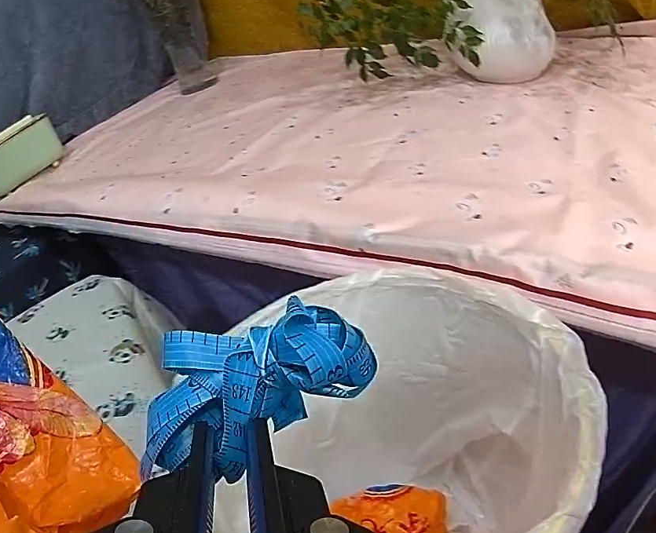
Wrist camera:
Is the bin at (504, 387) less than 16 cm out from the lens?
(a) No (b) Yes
a
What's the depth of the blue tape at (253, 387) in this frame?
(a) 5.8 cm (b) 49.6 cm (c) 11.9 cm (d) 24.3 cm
c
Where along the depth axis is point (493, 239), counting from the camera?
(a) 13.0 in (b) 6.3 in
a
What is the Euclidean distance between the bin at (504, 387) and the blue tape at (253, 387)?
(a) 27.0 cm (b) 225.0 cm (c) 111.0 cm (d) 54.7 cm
a
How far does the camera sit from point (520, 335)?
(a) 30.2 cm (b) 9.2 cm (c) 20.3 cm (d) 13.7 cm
a
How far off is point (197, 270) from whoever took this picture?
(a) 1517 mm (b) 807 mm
b
